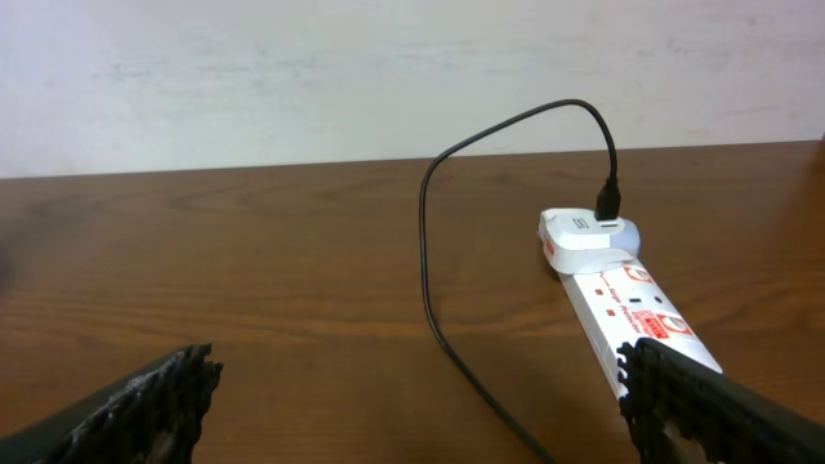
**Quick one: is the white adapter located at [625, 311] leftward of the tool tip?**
No.

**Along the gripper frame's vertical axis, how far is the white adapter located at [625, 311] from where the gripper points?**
Down 4.2 inches.

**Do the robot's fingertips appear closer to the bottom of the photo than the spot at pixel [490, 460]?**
No.

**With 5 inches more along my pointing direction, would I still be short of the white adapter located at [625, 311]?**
Yes.

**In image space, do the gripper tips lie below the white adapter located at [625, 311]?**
Yes.

